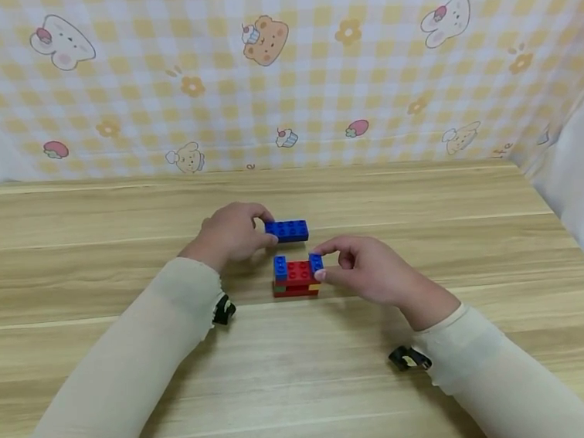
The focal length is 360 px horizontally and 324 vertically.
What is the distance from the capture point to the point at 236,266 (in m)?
0.541

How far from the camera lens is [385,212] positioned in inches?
24.48

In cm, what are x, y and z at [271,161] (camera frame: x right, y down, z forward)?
(-3.8, -11.8, 68.3)

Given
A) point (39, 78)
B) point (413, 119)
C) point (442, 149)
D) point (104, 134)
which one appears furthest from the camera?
point (442, 149)

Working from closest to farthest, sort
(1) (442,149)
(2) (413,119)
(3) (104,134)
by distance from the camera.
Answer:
(3) (104,134) < (2) (413,119) < (1) (442,149)

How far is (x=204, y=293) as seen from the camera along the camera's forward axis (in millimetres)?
394

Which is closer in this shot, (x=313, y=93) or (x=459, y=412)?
(x=459, y=412)

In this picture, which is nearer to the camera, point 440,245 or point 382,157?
point 440,245

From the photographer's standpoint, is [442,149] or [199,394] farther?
[442,149]

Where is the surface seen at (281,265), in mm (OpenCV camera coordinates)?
(-14, 67, 463)

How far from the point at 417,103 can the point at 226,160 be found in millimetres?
345

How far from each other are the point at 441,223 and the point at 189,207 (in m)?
0.428

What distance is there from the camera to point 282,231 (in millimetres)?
536

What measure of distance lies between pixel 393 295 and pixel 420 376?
0.151 meters

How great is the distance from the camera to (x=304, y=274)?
18.84 inches

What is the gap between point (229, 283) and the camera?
52.4cm

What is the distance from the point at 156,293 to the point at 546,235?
0.625 meters

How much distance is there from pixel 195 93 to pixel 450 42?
0.379 metres

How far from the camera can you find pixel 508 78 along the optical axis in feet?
1.994

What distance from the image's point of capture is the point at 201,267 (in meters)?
0.392

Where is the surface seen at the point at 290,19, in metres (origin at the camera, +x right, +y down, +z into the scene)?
(-0.002, -0.291, 0.496)

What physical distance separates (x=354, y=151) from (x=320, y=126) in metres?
0.094

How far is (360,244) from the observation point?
441 millimetres
